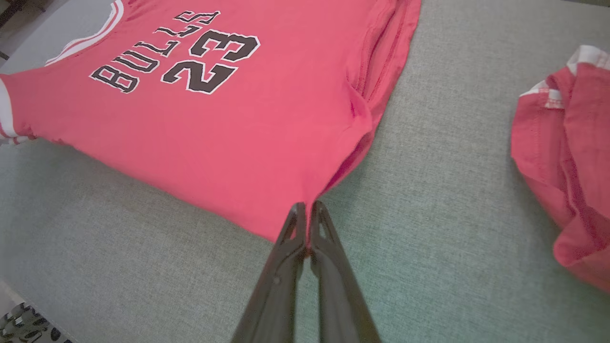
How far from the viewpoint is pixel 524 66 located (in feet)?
0.615

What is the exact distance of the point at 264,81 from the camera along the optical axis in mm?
211

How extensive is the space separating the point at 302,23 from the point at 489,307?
11.37 inches

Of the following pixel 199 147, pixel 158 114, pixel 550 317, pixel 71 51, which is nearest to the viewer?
pixel 550 317

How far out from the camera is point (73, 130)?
21.0 centimetres

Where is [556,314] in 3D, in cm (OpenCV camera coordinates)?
(14.8, 7.3, 12.9)

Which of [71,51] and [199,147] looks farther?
[71,51]

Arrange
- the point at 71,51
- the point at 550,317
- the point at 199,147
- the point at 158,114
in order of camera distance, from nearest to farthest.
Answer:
1. the point at 550,317
2. the point at 199,147
3. the point at 158,114
4. the point at 71,51

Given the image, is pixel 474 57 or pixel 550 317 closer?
pixel 550 317

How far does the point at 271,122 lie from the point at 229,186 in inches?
2.49

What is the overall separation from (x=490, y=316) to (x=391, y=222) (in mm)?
78

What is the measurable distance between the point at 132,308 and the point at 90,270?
0.059 m

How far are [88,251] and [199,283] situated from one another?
12.0cm

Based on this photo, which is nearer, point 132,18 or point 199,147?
point 199,147

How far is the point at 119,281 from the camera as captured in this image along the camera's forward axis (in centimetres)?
19.0

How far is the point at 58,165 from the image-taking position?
24.1 centimetres

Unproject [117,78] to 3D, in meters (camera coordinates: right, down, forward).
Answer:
(-0.199, -0.119, 0.242)

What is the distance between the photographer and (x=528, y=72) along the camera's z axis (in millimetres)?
185

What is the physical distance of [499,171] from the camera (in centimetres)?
15.9

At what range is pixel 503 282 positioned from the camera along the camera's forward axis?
13.9 centimetres

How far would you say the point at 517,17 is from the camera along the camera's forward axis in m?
0.216

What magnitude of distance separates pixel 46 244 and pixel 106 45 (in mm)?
241

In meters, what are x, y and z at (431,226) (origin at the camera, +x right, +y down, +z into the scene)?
(0.084, 0.024, 0.155)
